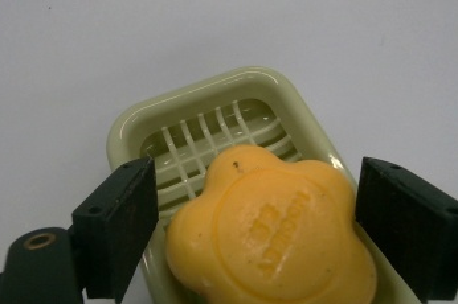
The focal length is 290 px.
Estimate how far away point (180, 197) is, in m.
0.122
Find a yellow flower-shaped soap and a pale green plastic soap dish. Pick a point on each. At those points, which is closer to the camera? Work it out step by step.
Yellow flower-shaped soap: pixel (266, 250), depth ≈ 8.4 cm
Pale green plastic soap dish: pixel (242, 107), depth ≈ 13.8 cm
Compare the depths: 8.4 < 13.8
Closer to the camera: yellow flower-shaped soap
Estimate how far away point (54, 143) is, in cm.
14.8
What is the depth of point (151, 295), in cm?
9.7
